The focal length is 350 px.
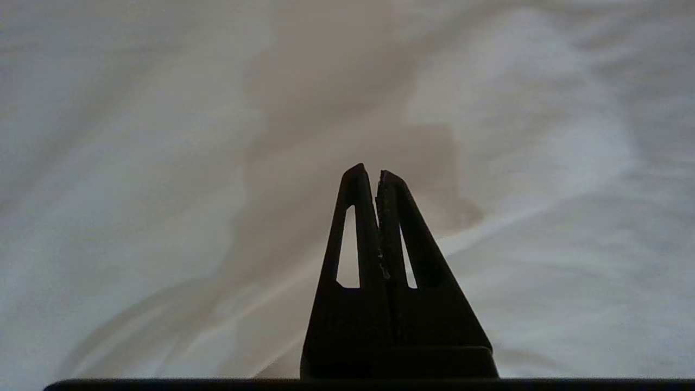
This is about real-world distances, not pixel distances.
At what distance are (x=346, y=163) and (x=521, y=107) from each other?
0.11 meters

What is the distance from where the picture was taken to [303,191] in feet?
0.71

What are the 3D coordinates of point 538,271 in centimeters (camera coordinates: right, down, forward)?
(11.7, 4.6, 21.5)

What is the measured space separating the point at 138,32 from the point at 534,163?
257 mm

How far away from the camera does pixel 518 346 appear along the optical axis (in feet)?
0.70

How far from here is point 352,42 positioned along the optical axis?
0.686 ft

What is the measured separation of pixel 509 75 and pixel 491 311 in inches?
5.73

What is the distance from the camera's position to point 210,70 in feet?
0.71

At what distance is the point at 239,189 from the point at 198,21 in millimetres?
105

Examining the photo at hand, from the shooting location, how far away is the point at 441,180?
8.33 inches

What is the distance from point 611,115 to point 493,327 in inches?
5.80

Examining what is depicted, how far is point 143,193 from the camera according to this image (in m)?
0.23

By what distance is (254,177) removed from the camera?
8.62 inches

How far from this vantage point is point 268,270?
0.711 ft

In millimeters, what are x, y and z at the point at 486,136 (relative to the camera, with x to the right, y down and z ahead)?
(83, -37, 210)

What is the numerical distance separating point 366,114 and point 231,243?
0.384 feet

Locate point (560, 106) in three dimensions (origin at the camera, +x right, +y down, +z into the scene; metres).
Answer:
(0.128, -0.055, 0.210)

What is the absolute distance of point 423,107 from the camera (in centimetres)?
21.0
